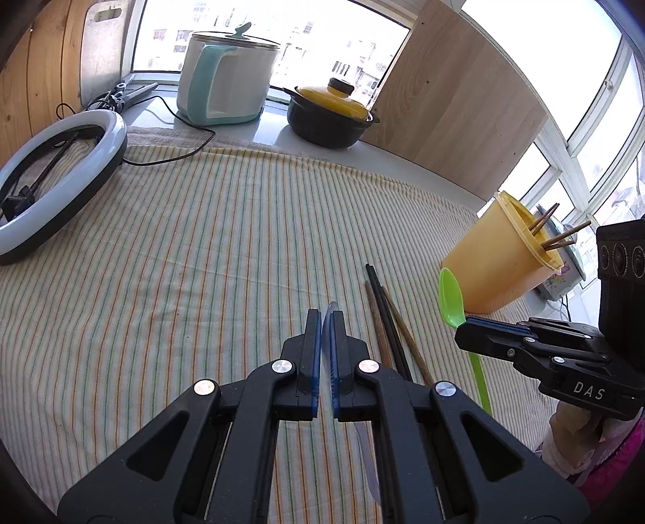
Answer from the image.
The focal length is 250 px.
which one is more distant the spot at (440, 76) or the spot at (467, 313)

the spot at (440, 76)

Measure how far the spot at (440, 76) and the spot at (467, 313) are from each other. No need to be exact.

around 50 centimetres

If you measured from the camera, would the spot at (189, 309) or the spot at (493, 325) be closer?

the spot at (493, 325)

